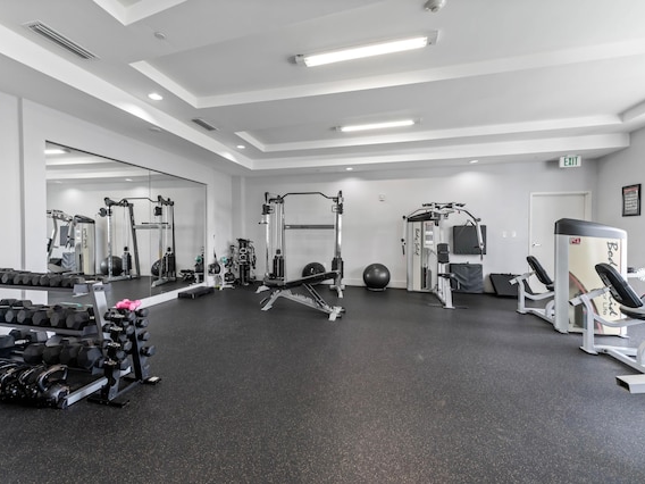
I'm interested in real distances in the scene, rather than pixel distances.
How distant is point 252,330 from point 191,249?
3240mm

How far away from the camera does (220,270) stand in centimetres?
636

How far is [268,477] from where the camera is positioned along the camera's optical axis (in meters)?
1.43

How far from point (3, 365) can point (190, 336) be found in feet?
4.78

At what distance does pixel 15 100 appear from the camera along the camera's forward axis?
2.86m

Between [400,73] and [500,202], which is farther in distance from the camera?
[500,202]

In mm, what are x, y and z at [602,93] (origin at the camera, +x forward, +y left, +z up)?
(3557, -3122, 1656)

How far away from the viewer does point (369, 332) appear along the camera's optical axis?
141 inches

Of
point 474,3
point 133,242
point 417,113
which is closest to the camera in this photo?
point 474,3

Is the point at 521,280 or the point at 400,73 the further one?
the point at 521,280

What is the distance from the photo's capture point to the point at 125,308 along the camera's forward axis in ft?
6.92

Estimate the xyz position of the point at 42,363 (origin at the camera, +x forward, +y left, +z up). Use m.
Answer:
(2.20, 2.04, -0.88)

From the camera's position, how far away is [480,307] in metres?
4.88

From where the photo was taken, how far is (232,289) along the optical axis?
6.29m

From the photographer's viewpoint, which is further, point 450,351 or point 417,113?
point 417,113

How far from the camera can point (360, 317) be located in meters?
4.19

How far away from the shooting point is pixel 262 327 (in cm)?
368

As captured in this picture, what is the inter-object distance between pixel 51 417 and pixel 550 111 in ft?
19.1

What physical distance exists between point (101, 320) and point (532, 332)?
14.0 ft

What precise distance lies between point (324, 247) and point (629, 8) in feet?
17.4

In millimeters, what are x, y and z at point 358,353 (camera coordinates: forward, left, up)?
(2918, -330, -1048)

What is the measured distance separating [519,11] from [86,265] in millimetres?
5163

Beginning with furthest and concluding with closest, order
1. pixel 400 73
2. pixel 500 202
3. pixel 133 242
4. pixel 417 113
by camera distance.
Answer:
pixel 500 202 > pixel 133 242 > pixel 417 113 > pixel 400 73
